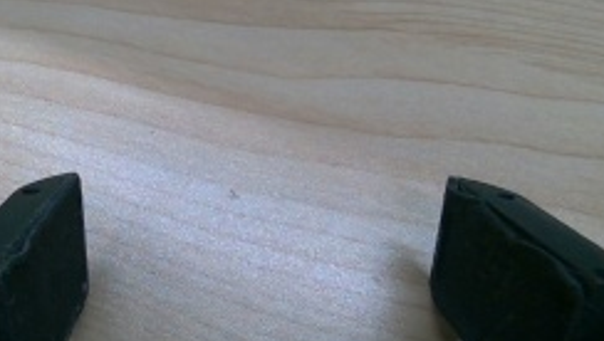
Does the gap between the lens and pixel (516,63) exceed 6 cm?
yes
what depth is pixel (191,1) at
14.2 cm
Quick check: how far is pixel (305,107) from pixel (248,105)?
1.3 cm
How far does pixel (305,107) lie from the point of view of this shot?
12.9 cm
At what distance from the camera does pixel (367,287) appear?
10.8 cm
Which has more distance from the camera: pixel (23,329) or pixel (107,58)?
pixel (107,58)
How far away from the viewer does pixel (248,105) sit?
12.7 cm
